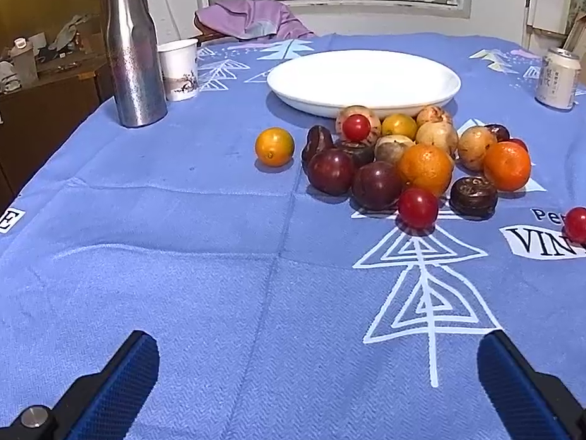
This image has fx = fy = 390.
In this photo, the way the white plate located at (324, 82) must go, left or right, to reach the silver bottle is left.
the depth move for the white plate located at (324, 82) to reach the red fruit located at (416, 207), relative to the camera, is closer
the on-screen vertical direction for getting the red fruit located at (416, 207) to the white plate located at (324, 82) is up
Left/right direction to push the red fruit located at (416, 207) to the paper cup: left.
